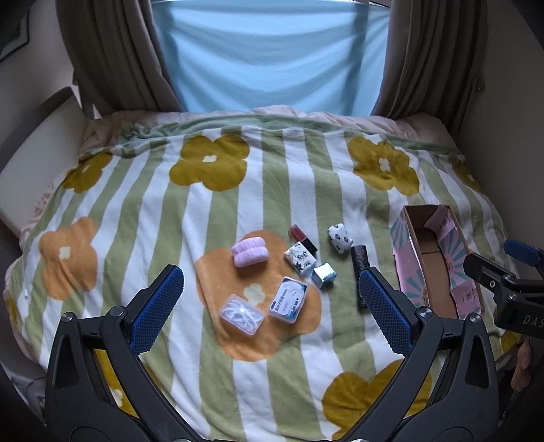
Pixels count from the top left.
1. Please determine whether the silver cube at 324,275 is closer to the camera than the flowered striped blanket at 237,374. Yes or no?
No.
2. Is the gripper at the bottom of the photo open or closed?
The gripper is open, with its two fingers spread apart.
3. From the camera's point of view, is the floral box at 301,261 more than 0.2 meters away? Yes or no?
Yes.
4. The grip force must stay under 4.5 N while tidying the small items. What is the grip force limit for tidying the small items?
The grip force must stay under 4.5 N.
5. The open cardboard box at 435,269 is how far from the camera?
Close to 0.425 meters.
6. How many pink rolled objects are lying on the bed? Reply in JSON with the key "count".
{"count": 1}
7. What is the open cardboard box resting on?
The open cardboard box is resting on the bed's blanket.
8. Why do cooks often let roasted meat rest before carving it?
Resting helps the meat hold on to its juices when it is cut.
